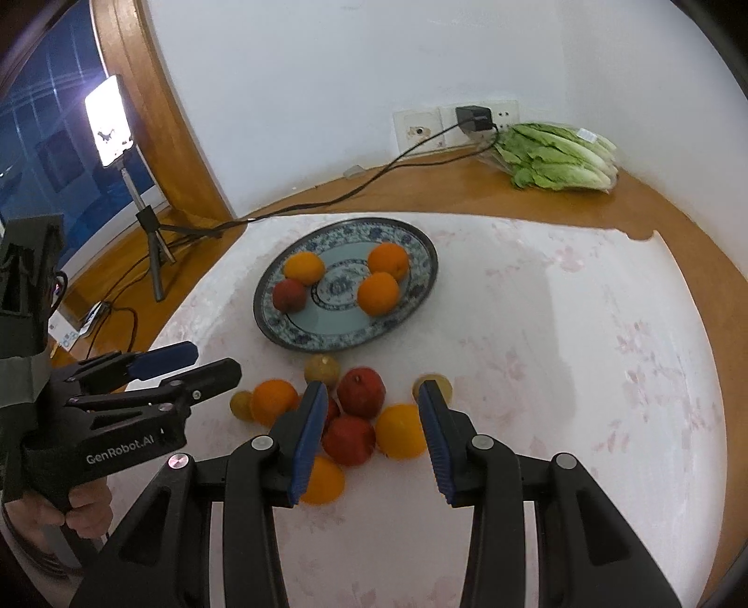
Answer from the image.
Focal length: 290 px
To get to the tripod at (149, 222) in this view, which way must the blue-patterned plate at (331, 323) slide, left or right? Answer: left
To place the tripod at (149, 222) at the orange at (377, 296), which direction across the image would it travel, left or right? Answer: right
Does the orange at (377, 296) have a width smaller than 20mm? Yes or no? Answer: no
